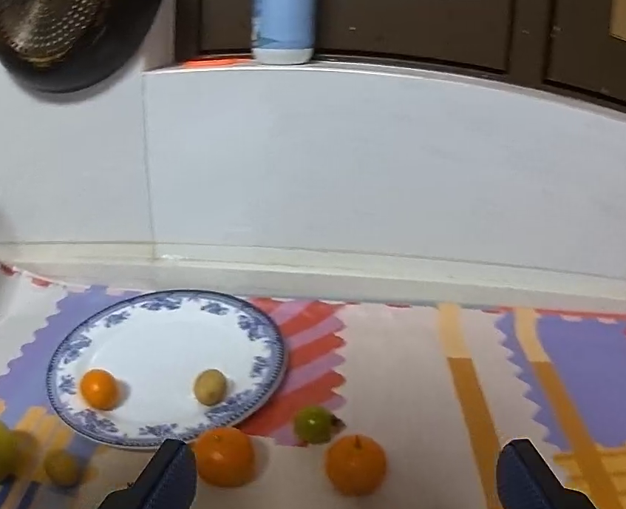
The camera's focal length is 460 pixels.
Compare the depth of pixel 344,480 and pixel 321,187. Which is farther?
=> pixel 321,187
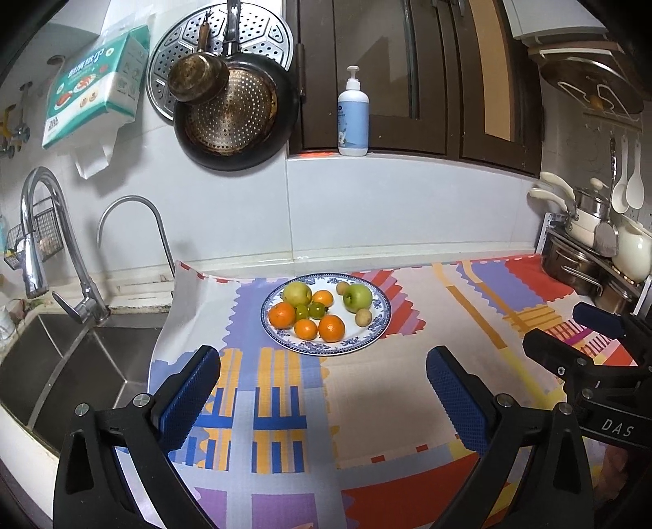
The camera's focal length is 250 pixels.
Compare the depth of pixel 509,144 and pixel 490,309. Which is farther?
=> pixel 509,144
